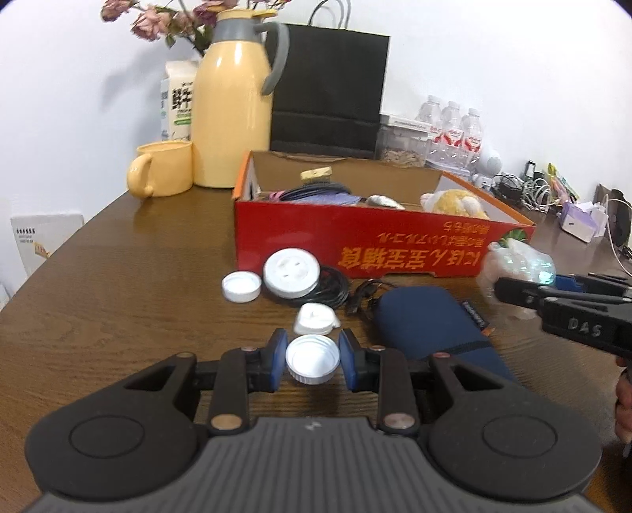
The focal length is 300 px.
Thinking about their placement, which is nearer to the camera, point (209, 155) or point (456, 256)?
point (456, 256)

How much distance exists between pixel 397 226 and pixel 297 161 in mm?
236

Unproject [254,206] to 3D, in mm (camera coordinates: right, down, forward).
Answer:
(-44, -43, 213)

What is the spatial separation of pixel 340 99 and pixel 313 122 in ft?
0.253

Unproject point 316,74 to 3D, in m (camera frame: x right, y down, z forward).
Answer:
(0.006, -0.383, 0.510)

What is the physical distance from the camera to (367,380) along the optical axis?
0.099 metres

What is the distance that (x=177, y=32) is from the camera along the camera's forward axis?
0.387 metres

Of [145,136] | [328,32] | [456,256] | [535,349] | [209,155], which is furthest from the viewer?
[145,136]

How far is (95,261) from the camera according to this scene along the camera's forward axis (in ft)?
0.812

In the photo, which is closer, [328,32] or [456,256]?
[456,256]

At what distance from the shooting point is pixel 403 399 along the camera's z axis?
0.069 metres

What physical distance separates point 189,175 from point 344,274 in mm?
342

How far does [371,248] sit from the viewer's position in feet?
0.817

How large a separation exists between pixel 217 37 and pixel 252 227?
38.0 centimetres

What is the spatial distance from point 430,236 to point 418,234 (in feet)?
0.044

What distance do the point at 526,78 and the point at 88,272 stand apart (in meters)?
1.099

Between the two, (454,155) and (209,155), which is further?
(454,155)

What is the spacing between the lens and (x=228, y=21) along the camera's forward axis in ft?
1.116

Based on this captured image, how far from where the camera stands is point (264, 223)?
8.73 inches

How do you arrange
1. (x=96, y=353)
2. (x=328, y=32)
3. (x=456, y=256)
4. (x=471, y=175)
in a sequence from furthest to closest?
(x=471, y=175) → (x=328, y=32) → (x=456, y=256) → (x=96, y=353)

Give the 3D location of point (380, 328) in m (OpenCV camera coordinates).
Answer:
(0.044, 0.042, 0.188)

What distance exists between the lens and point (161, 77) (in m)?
0.550

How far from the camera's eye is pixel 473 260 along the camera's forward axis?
278mm
